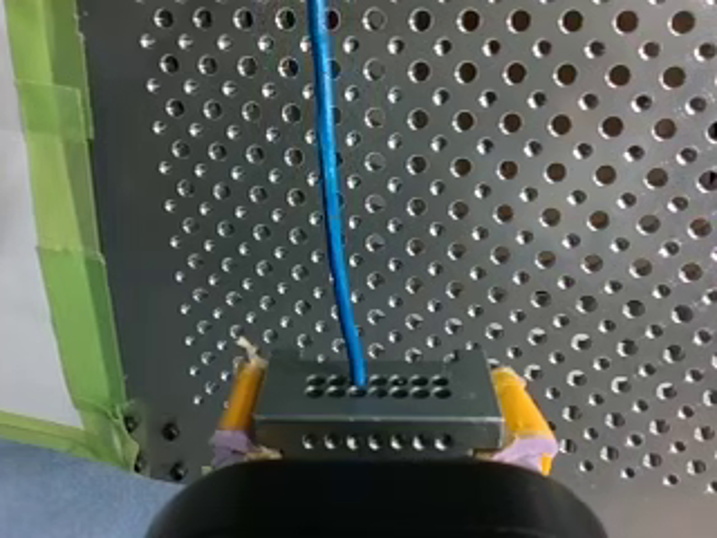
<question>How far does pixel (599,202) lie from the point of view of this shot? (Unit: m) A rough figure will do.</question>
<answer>0.29</answer>
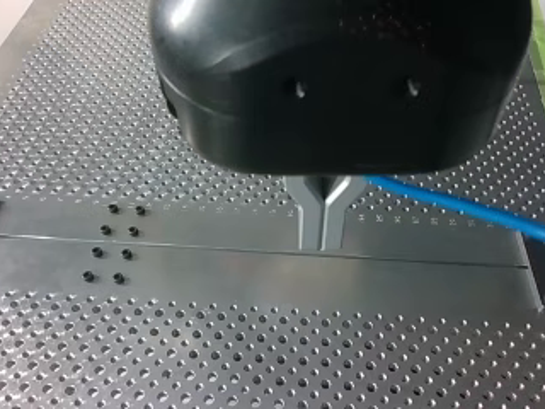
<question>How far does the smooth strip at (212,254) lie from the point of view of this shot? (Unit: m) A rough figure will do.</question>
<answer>0.54</answer>
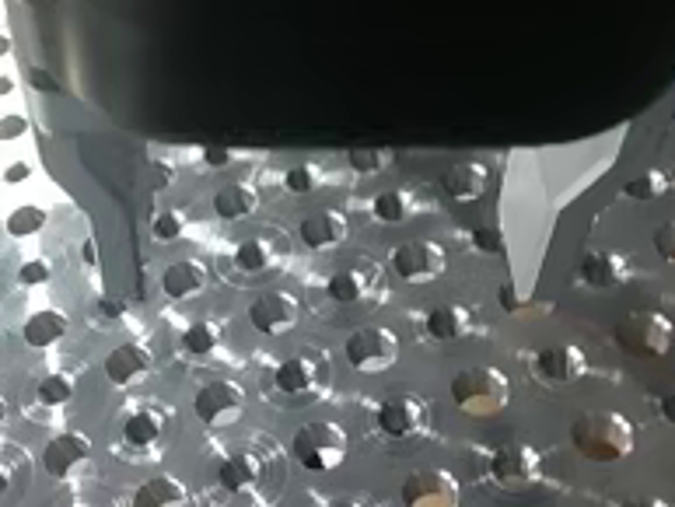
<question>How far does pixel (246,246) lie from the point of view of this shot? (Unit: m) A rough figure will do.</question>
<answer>0.21</answer>
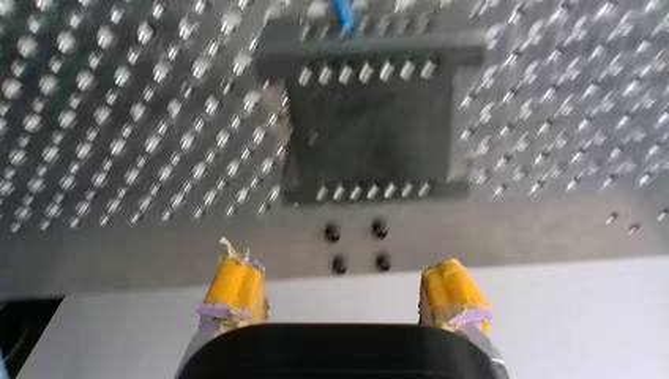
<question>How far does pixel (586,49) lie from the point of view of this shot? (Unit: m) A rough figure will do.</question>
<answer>0.22</answer>
